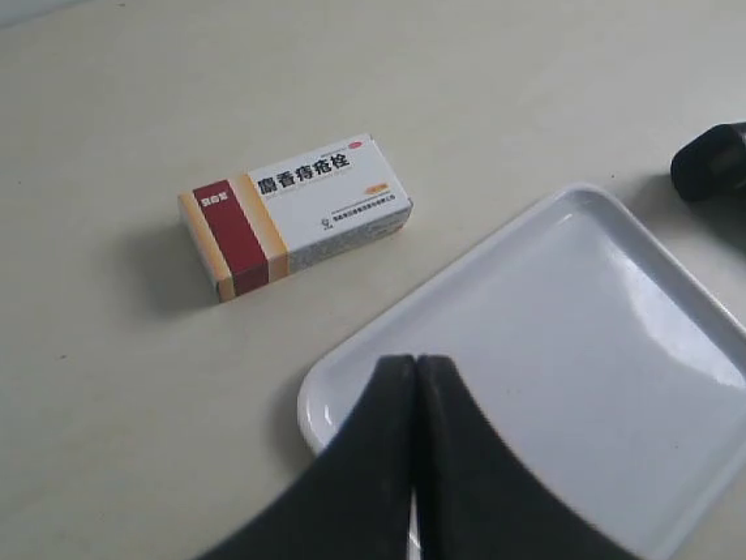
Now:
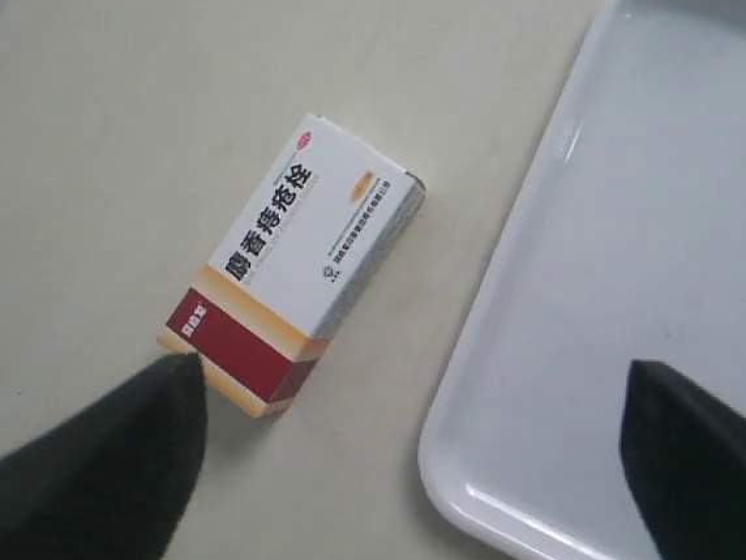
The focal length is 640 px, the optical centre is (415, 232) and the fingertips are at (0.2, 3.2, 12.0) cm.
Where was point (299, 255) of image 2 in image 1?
[311, 202]
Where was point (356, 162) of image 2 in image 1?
[381, 175]
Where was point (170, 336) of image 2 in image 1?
[190, 198]
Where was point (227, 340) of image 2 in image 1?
[230, 222]
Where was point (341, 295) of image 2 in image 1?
[323, 241]
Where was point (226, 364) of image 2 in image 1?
[218, 235]
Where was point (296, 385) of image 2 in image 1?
[247, 288]
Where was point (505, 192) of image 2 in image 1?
[450, 255]
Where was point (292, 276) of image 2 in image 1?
[299, 211]
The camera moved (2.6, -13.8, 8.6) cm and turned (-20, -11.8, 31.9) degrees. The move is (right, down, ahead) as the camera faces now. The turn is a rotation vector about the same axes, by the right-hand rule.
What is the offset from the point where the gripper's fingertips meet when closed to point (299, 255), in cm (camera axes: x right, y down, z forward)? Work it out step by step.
In image 1: (311, 202)
Lens distortion: small
With the camera's turn undone = (311, 202) rotated by (20, 11.8, -31.9) degrees = (372, 6)
Disparity in y = 6 − 255 = -249 px
Pixels from centre = 6 − 232 = -226 px
Depth = (focal length × move down − pixels from centre × move ahead) ÷ disparity = (640 × (-13.8) − (-226) × 8.6) ÷ (-249) = (-8832 − (-1943.6)) ÷ (-249) = -6888.4 ÷ (-249) = 27.7 cm
Right of the camera = (x − centre x) × depth ÷ focal length = (299 − 415) × 27.7 ÷ 640 = -5.0 cm
Down from the camera = (y − centre y) × depth ÷ focal length = (255 − 232) × 27.7 ÷ 640 = 1.0 cm
Offset = (right, down, depth) − fingertips = (-5.0, 1.0, 27.7) − (0.2, 3.2, 12.0) = (-5.2, -2.2, 15.7) cm
Between the fingers? no
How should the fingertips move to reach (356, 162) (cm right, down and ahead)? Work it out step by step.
In image 1: (381, 175)
Lens distortion: small
With the camera's turn undone = (381, 175) rotated by (20, 11.8, -31.9) degrees = (418, -64)
Disparity in y = -64 − 162 = -226 px
Pixels from centre = -64 − 232 = -296 px
Depth = (focal length × move down − pixels from centre × move ahead) ÷ disparity = (640 × (-13.8) − (-296) × 8.6) ÷ (-226) = (-8832 − (-2545.6)) ÷ (-226) = -6286.4 ÷ (-226) = 27.8 cm
Right of the camera = (x − centre x) × depth ÷ focal length = (356 − 415) × 27.8 ÷ 640 = -2.6 cm
Down from the camera = (y − centre y) × depth ÷ focal length = (162 − 232) × 27.8 ÷ 640 = -3.0 cm
Offset = (right, down, depth) − fingertips = (-2.6, -3.0, 27.8) − (0.2, 3.2, 12.0) = (-2.8, -6.2, 15.8) cm
Between the fingers? no
